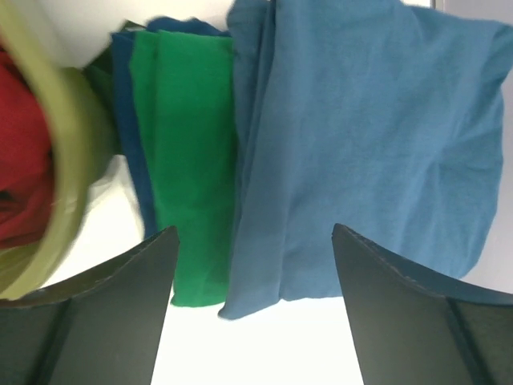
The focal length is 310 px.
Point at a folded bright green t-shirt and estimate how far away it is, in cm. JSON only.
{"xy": [189, 161], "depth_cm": 19.1}
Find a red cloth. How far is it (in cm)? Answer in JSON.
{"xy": [20, 161], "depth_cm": 16.2}
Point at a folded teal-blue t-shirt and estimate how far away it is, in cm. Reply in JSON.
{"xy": [361, 136], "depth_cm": 19.4}
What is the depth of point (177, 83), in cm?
18.2
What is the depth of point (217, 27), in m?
0.269
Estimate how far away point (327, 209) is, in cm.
20.1
